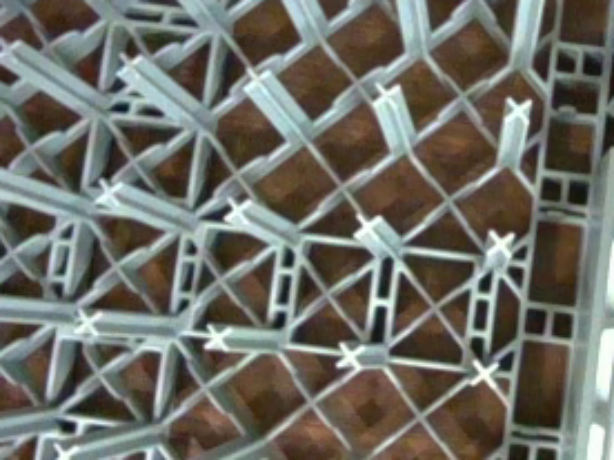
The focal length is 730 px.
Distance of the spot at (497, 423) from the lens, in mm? 343 millimeters
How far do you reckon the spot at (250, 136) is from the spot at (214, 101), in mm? 26 millimeters
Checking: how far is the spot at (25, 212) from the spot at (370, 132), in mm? 183 millimeters
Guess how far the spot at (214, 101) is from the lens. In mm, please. 401 millimeters
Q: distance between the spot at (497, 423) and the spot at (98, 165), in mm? 243 millimeters
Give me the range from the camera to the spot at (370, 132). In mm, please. 384 millimeters
